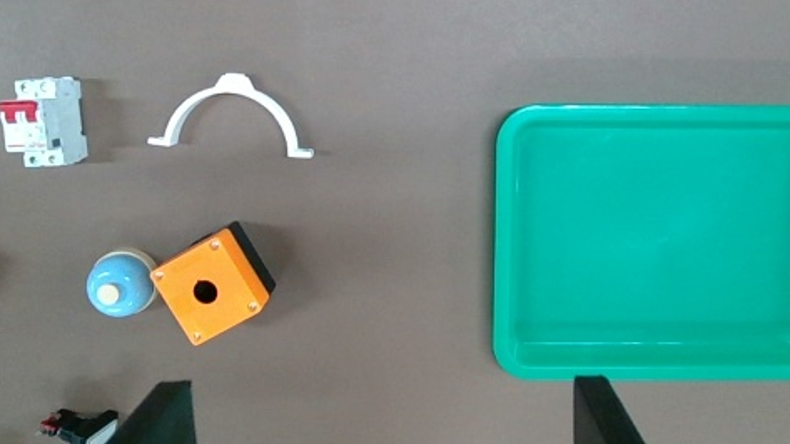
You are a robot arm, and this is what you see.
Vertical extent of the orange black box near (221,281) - 66 millimetres.
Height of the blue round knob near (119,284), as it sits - 42 millimetres.
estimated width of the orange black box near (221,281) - 88 millimetres.
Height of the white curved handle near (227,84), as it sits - 21 millimetres.
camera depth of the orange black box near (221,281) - 566 millimetres.
